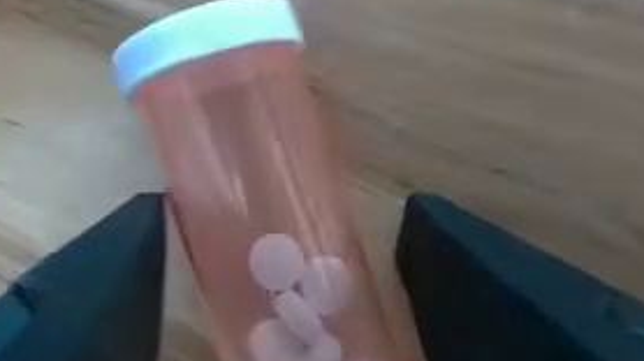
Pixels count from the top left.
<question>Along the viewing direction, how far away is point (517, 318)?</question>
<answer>~8.1 cm.</answer>
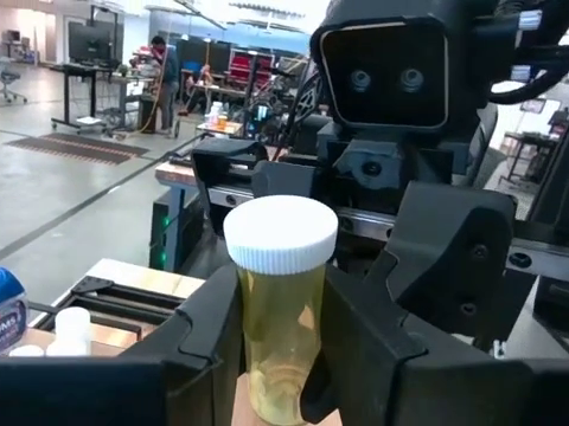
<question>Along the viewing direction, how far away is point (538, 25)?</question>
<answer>~14.2 cm.</answer>
